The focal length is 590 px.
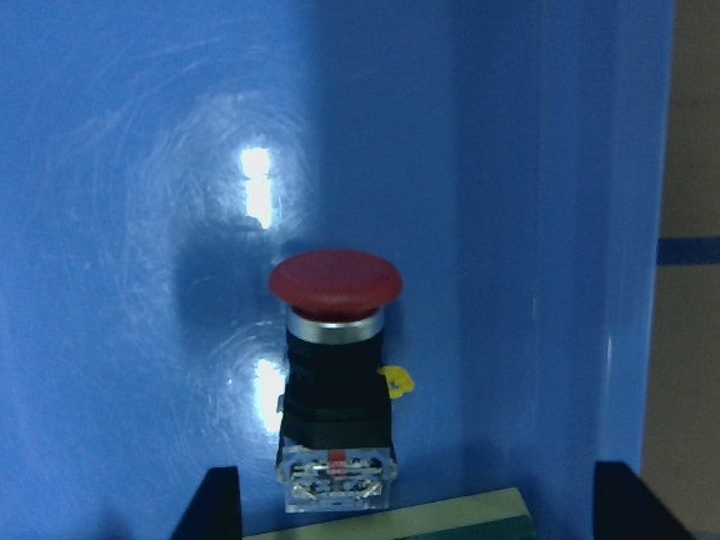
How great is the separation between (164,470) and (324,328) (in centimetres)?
9.3

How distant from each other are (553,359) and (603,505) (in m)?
0.08

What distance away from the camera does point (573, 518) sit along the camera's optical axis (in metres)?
0.21

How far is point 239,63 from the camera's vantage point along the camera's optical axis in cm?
16.8

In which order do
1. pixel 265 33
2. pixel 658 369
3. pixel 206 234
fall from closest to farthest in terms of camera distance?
pixel 265 33, pixel 206 234, pixel 658 369

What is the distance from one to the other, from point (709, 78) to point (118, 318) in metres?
0.20

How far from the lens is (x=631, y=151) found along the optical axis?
0.17 meters

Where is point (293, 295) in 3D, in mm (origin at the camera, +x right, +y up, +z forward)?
(-20, -8, 174)

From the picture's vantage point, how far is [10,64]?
16.4 cm

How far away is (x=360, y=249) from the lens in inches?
7.50

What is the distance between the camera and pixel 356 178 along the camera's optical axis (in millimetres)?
182

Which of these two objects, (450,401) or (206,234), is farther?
(450,401)

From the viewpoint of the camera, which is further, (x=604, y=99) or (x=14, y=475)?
(x=14, y=475)

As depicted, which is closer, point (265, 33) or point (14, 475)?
point (265, 33)

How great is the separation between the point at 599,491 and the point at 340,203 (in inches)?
4.23

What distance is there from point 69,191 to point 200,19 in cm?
6.5

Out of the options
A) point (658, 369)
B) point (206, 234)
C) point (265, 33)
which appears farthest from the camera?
point (658, 369)

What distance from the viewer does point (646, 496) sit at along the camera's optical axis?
11.9cm

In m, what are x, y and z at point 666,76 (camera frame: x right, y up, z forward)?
(0.090, 0.057, 0.169)

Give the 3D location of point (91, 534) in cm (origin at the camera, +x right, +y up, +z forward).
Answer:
(-10.1, -10.0, 22.3)

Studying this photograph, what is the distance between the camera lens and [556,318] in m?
0.20

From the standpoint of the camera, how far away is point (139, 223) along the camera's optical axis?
0.600 ft

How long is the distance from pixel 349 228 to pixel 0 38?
111mm
